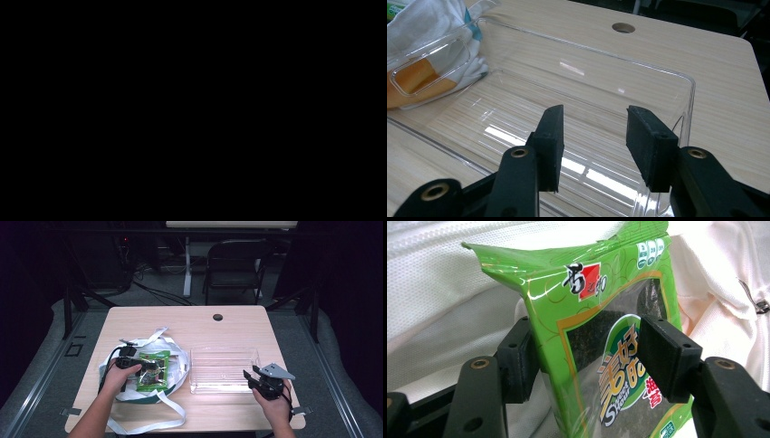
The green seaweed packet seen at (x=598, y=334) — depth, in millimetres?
82 mm
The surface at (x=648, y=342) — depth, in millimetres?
89 mm
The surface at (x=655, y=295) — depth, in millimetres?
114 mm
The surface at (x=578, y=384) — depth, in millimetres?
75 mm
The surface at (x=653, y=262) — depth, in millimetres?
102 mm
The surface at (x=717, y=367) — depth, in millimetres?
66 mm
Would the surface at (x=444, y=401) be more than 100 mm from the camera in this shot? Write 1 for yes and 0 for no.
0
